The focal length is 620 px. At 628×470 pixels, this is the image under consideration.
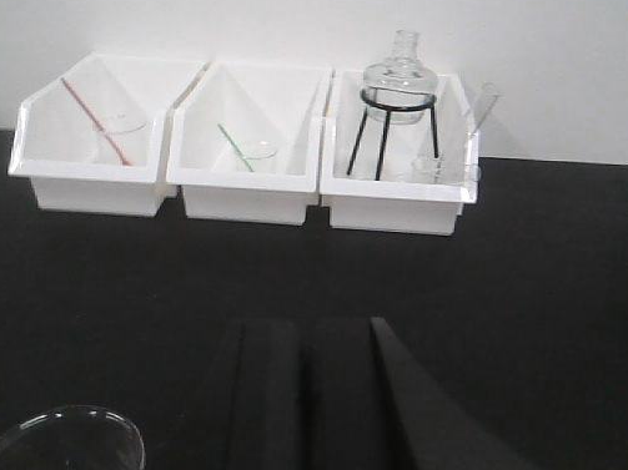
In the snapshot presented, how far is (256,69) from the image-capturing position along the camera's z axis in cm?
76.8

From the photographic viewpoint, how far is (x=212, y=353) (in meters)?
0.485

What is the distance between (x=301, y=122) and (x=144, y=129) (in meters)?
0.208

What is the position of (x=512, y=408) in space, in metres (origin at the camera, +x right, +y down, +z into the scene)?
(0.140, 0.122, 0.447)

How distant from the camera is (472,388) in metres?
0.461

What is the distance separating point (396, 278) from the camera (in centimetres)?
57.5

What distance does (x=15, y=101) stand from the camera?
32.35 inches

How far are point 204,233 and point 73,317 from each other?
0.161 m

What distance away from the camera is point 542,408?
1.469 ft

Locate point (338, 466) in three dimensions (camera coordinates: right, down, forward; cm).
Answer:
(0.3, 2.9, 8.0)

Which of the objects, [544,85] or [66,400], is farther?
[544,85]

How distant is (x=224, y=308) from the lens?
1.737 feet

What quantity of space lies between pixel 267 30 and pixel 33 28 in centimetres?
29.9

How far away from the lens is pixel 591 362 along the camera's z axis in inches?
19.27

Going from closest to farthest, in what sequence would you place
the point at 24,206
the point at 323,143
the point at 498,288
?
the point at 498,288 → the point at 323,143 → the point at 24,206

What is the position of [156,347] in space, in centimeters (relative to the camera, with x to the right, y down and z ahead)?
(-12.3, 8.8, 48.7)

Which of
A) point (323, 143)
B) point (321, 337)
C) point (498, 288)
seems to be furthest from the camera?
point (323, 143)

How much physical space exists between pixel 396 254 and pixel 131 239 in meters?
0.264

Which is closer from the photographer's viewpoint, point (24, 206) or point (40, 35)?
point (24, 206)

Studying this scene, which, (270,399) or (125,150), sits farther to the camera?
(125,150)

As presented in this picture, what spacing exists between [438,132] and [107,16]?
43.1 centimetres

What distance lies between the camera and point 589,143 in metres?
0.801

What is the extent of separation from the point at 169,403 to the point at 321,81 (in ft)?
1.432
